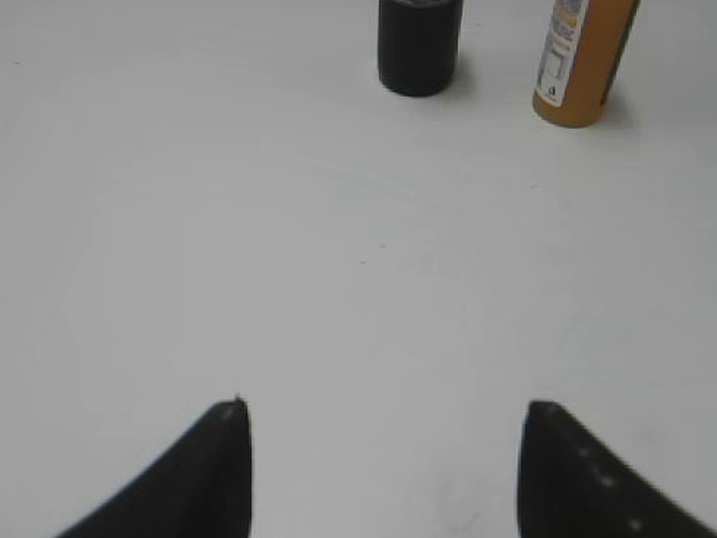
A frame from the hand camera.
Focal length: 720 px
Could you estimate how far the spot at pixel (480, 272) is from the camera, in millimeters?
I'd estimate 398 mm.

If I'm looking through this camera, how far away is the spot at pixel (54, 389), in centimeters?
I'd say 35 cm.

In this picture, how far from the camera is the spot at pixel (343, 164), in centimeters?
46 cm.

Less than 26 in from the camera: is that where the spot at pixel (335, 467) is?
Yes

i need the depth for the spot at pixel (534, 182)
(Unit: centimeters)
45 cm, roughly.

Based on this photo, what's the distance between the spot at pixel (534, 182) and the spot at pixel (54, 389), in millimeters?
Around 296 mm.

